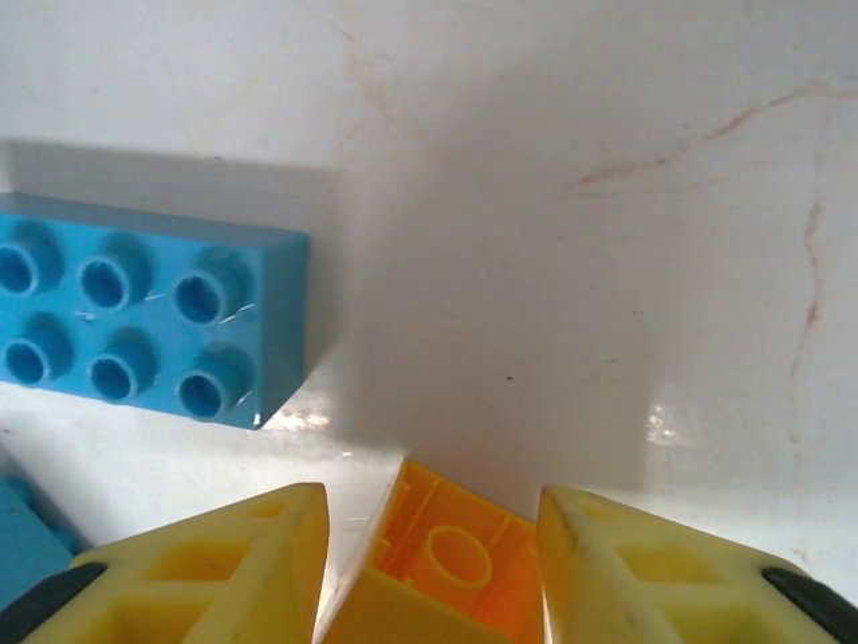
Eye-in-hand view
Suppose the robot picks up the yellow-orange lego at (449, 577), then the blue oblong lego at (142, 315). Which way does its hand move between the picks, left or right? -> left
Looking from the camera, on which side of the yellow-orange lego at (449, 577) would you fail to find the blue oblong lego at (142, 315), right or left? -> right
